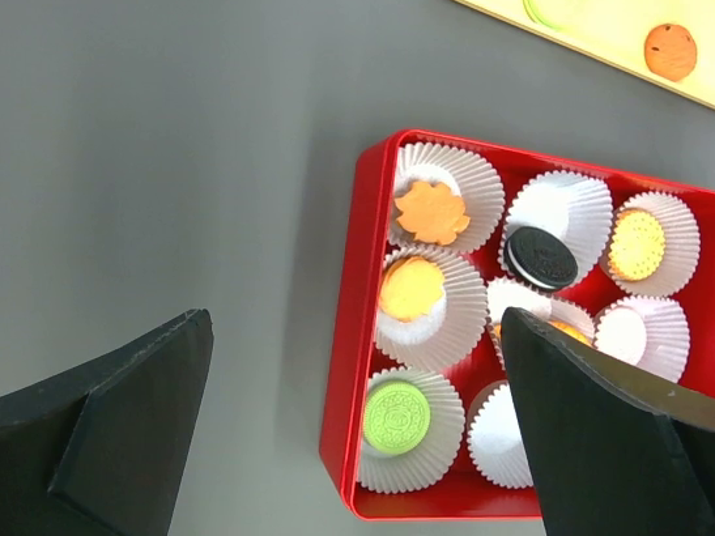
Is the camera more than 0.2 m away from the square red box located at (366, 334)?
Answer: yes
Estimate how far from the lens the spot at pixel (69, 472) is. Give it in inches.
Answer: about 3.1 in
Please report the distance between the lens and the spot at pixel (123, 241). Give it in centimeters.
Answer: about 27.3 cm
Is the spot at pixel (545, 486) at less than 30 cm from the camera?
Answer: yes
